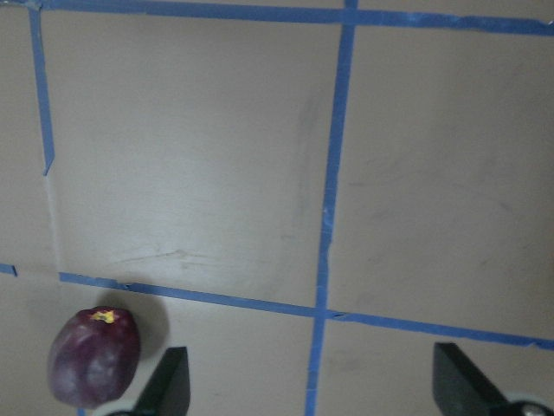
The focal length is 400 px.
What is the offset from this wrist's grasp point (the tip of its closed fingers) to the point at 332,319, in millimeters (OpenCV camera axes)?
(35, 39, 191)

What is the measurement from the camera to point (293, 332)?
14.25 inches

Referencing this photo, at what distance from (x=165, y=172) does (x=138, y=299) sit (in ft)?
0.428

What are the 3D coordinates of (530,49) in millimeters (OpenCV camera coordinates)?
(166, -104, 263)

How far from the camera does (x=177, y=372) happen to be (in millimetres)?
130

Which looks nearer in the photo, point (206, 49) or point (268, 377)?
point (206, 49)

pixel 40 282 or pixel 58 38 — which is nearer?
pixel 58 38

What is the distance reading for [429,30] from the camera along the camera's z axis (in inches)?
10.61

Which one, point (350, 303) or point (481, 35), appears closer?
point (481, 35)

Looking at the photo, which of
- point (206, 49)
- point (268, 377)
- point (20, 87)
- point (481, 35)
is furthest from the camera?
point (268, 377)

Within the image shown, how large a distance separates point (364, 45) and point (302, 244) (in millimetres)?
158

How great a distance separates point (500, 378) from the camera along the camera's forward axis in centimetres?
34.3

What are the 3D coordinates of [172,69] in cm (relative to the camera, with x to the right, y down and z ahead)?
(-8.1, -10.5, 30.6)

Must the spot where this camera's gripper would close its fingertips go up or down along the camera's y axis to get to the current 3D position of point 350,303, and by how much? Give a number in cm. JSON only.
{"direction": "down", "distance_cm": 2.4}

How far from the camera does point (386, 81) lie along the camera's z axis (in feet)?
0.931

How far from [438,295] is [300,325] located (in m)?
0.119

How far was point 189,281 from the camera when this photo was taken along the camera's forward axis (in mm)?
363

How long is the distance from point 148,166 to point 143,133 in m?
0.027

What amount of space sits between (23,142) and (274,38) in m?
0.235

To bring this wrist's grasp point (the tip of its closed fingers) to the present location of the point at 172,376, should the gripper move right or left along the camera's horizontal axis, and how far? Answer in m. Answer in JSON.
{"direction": "left", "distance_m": 0.045}

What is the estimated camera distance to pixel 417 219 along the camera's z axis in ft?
1.021

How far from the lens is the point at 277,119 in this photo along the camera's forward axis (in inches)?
11.99

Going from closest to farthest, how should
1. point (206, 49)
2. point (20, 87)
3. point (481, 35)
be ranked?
point (481, 35)
point (206, 49)
point (20, 87)

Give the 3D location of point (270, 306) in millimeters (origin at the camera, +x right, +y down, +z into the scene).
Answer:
(-7, 87, 358)

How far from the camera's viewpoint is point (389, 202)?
31.1 centimetres

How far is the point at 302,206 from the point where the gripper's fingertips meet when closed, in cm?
17.3
